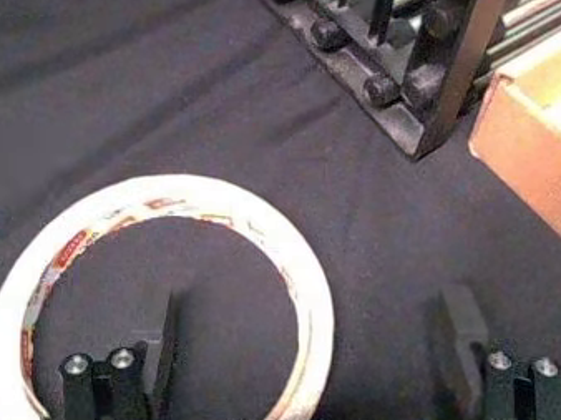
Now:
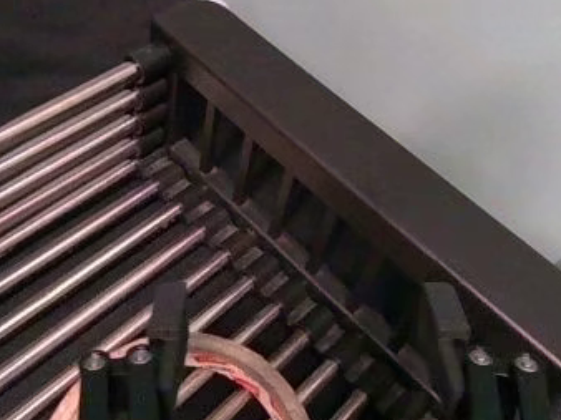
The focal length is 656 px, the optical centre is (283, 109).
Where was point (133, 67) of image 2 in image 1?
out of view
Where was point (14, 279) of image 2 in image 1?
out of view
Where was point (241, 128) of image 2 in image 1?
out of view
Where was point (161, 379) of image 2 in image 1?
on the gripper
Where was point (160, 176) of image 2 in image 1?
out of view
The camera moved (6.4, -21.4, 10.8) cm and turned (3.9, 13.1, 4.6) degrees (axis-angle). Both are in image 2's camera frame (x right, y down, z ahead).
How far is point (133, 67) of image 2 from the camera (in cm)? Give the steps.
Match in image 1: out of view, so can't triangulate
Depth by eye ≈ 26.8 cm
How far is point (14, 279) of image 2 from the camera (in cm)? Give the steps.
Match in image 1: out of view, so can't triangulate
Depth by eye ≈ 26.4 cm
